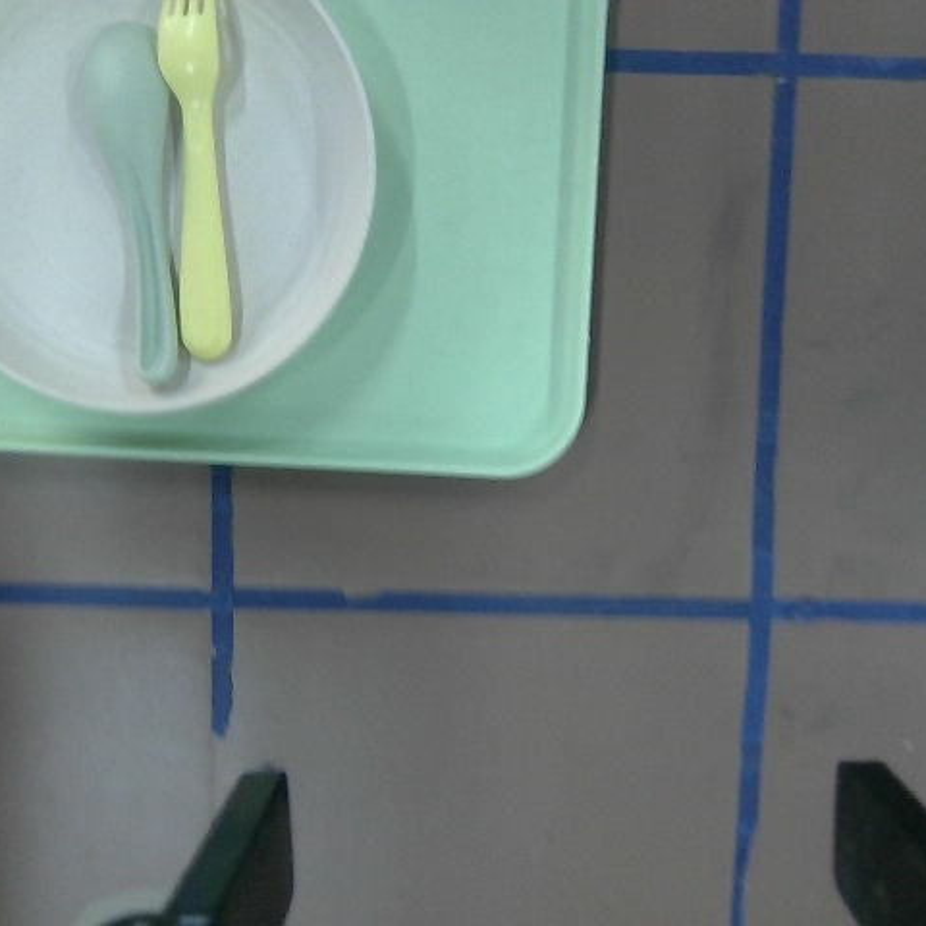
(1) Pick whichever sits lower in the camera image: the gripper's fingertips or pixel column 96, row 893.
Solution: pixel column 96, row 893
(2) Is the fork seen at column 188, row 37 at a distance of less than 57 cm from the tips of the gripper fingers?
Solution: yes
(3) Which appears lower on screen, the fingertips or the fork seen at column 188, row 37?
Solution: the fingertips
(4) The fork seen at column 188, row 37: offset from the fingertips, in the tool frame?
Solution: left: 13.8 cm, up: 21.1 cm and forward: 22.7 cm
